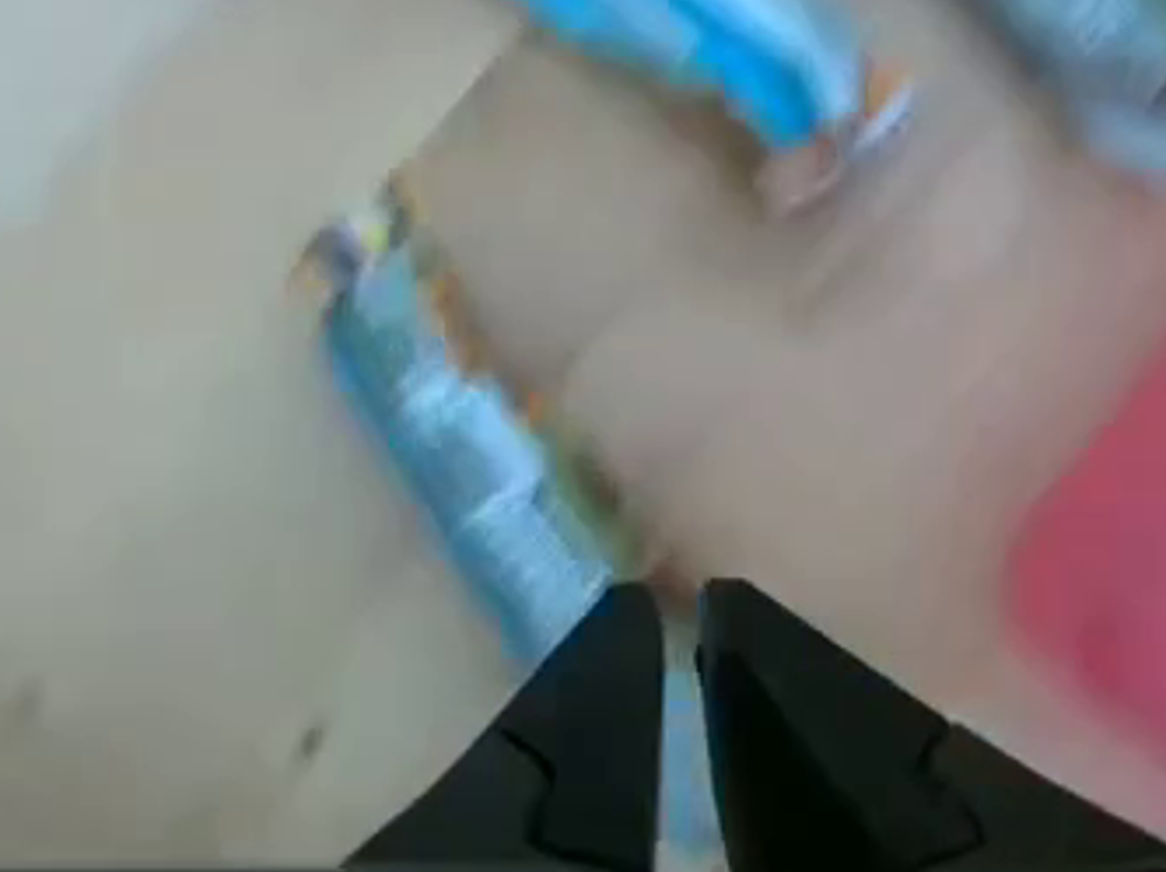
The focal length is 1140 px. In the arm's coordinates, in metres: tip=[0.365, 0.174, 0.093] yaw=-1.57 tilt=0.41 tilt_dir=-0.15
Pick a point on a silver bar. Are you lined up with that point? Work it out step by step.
Silver bar: pixel (551, 555)
Going straight down, the gripper lands at: (599, 561)
Offset right in the picture: about -0.008 m
Offset up in the picture: about 0.001 m
Picture right, in the arm's axes = (cos(yaw), sin(yaw)) = (cos(-1.57), sin(-1.57)) = (0.001, -1.000)
Picture up, in the arm's axes = (-sin(yaw), cos(yaw)) = (1.000, 0.001)
Move = offset right * picture right + offset up * picture up = -0.008 * (0.001, -1.000) + 0.001 * (1.000, 0.001) = (0.001, 0.008) m
Target = tip + move = (0.365, 0.174) + (0.001, 0.008) = (0.366, 0.182) m
Distance to move = sqrt(0.001^2 + 0.008^2) = 0.008 m
Lined up (within 0.02 m)? 0.008 < 0.02, so yes
